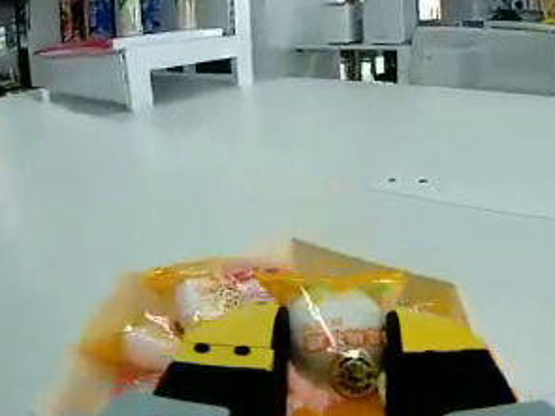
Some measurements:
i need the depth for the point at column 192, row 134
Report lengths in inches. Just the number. 25.5
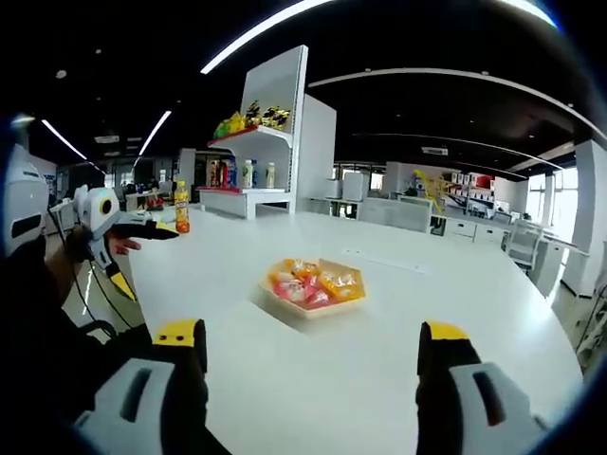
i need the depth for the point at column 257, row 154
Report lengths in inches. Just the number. 53.9
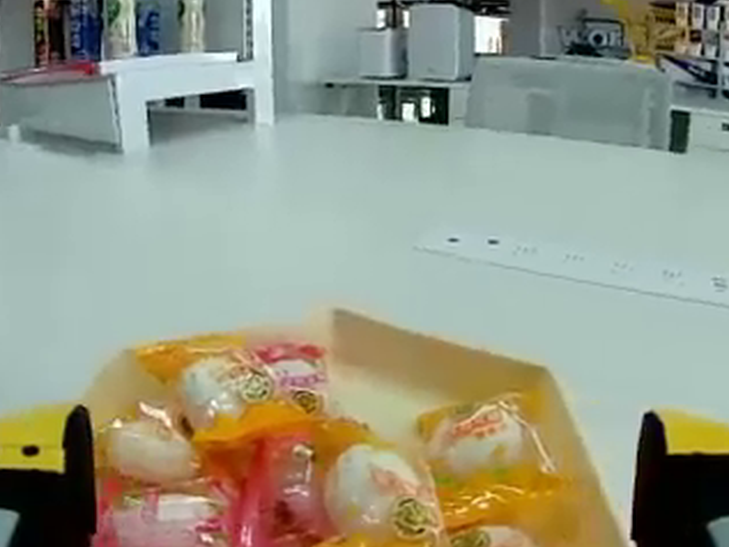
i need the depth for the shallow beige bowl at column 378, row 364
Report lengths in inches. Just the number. 9.1
